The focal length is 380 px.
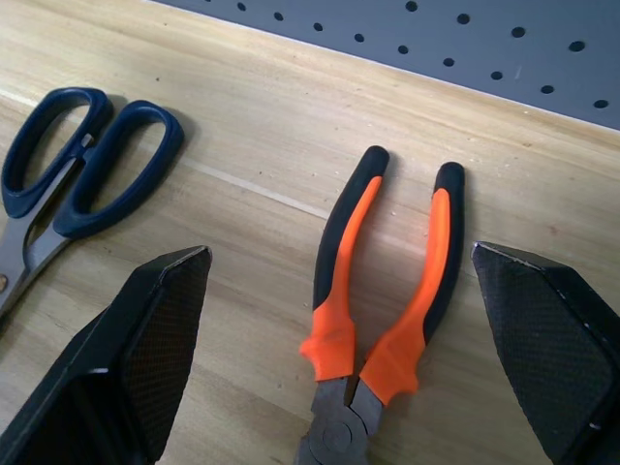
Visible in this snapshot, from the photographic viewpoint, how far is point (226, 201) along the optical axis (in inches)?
7.28

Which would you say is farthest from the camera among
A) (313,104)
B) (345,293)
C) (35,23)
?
(35,23)

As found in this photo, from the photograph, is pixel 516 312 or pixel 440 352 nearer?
pixel 516 312

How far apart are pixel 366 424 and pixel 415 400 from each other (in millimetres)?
26

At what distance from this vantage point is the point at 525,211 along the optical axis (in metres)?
0.169

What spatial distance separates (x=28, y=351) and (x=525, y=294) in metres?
0.191

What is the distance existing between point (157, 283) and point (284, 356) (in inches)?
3.70

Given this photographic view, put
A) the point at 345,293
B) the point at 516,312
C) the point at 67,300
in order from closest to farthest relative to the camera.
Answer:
the point at 516,312 < the point at 345,293 < the point at 67,300

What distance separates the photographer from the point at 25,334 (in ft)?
0.549

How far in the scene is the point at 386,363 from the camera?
0.430 ft

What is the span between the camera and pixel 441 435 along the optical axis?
0.136 m

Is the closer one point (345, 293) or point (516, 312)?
point (516, 312)

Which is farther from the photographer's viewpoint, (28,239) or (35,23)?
(35,23)

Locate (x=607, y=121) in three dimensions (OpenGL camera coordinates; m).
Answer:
(0.146, 0.054, -0.182)

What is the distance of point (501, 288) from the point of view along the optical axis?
8.8 centimetres

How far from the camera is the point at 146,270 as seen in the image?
7.6 centimetres

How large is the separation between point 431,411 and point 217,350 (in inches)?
3.41

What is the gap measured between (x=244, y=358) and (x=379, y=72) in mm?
164

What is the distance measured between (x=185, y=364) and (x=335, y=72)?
0.592ft

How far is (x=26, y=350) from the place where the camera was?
0.540ft

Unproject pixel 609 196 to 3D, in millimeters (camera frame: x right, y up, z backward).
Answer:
(137, 16, -169)

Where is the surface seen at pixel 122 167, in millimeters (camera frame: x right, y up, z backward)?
(-94, 34, -195)

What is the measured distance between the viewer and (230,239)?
0.580ft
